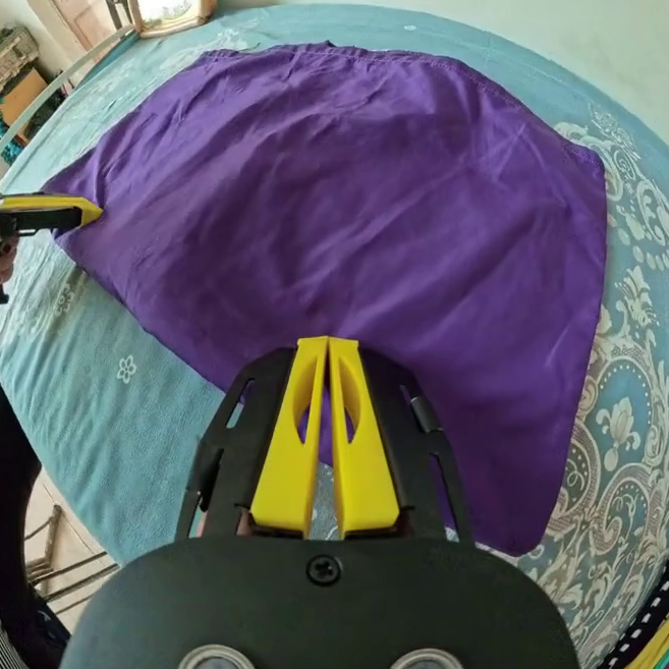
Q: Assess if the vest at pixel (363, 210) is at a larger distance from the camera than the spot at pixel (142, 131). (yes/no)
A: No.
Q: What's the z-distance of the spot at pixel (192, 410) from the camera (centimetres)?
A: It's roughly 20.2 centimetres from the lens.
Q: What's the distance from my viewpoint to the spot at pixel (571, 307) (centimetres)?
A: The camera is 19.4 centimetres from the spot at pixel (571, 307).
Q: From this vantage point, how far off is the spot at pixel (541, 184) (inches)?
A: It's roughly 8.8 inches from the lens.
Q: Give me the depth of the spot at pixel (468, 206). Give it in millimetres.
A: Somewhere near 228 millimetres.
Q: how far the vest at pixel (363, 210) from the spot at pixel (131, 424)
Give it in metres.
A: 0.275 metres
